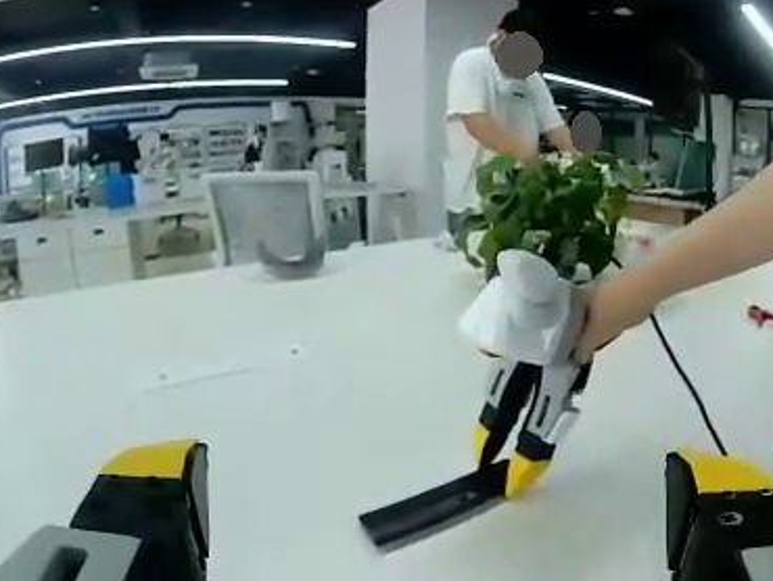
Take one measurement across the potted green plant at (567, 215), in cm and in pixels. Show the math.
Physical size ≈ 28.8 cm
Opposite edges: (480, 211), (618, 218)
Size in pixels = √((618 - 480)² + (218 - 211)²) = 138 px
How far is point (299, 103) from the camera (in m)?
5.032
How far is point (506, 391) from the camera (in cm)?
36.0
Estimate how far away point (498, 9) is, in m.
3.231
